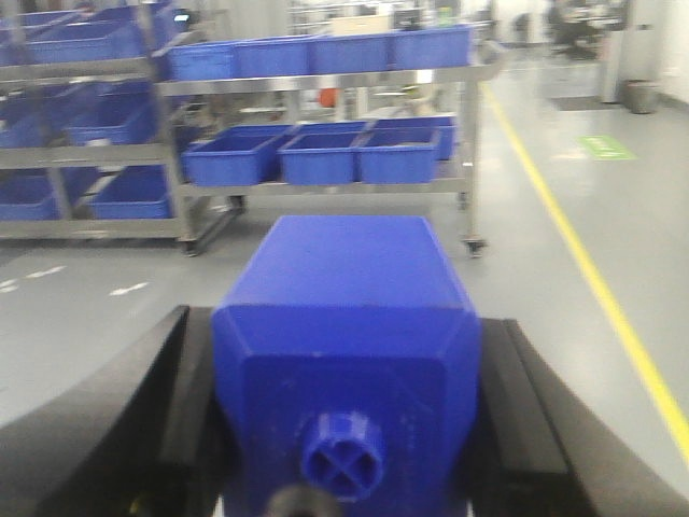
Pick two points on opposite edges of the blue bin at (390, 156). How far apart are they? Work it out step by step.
Real span ≈ 33.5 cm
Opposite edges: (359, 156), (436, 156)
Apparent span = 436 − 359 = 77 px
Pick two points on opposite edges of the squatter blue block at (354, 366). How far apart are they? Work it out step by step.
Real span ≈ 4.3 cm
Opposite edges: (215, 366), (478, 366)
Apparent span = 478 − 215 = 263 px
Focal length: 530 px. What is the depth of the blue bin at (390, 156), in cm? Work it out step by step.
Depth = focal length × real span ÷ apparent span = 530 × 33.5 ÷ 77 = 230.6 cm
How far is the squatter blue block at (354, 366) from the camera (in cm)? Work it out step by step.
Depth = focal length × real span ÷ apparent span = 530 × 4.3 ÷ 263 = 8.7 cm
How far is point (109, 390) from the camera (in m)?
0.077
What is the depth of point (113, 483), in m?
0.069
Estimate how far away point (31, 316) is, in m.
2.310
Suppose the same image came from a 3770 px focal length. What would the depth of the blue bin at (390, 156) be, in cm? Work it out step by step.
Depth = focal length × real span ÷ apparent span = 3770 × 33.5 ÷ 77 = 1640.2 cm
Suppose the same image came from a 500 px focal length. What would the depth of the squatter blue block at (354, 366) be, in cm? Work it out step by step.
Depth = focal length × real span ÷ apparent span = 500 × 4.3 ÷ 263 = 8.2 cm
